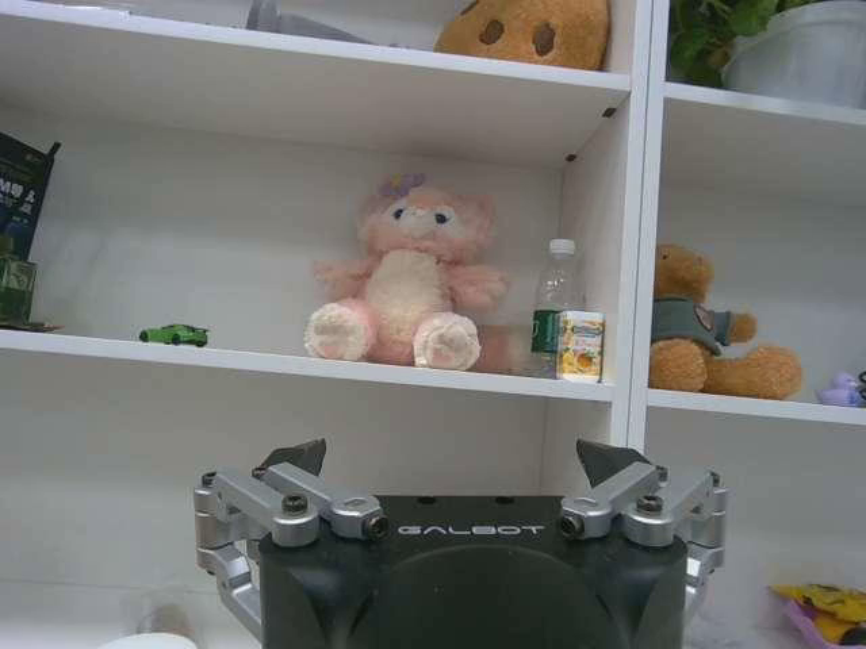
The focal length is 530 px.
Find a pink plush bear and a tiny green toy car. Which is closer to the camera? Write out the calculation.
Pink plush bear: at (422, 233), depth ≈ 68.7 cm
Tiny green toy car: at (172, 334), depth ≈ 59.0 cm
Compare the depths: 59.0 < 68.7
Closer: tiny green toy car
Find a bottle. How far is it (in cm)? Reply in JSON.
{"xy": [558, 290], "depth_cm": 66.8}
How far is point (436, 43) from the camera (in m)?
0.788
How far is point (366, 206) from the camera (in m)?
0.758
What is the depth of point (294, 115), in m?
0.712
